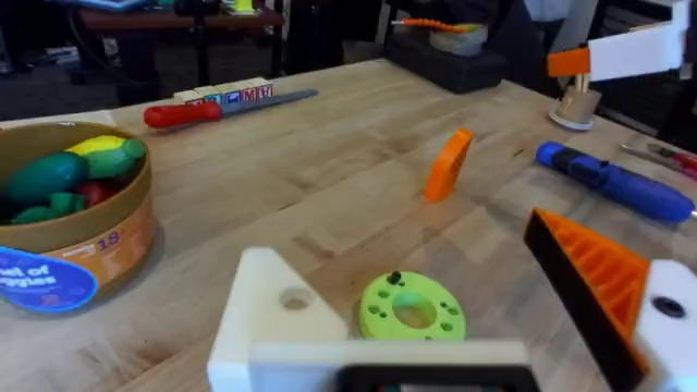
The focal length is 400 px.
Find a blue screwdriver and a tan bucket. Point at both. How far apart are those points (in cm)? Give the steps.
Blue screwdriver: pixel (615, 184), depth: about 55.2 cm
Tan bucket: pixel (98, 244), depth: about 27.7 cm
Difference across the image: about 55.2 cm
Depth difference = 55.2 - 27.7 = 27.5 cm
Distance = sqrt(difference across the image^2 + depth difference^2) = sqrt(55.2^2 + 27.5^2) = 61.7 cm
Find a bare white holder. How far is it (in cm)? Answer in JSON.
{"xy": [272, 316], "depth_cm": 10.3}
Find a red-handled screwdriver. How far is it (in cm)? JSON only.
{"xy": [230, 109], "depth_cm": 60.1}
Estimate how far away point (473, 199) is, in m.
0.52
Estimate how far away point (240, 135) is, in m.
0.56
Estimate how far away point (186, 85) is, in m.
2.68
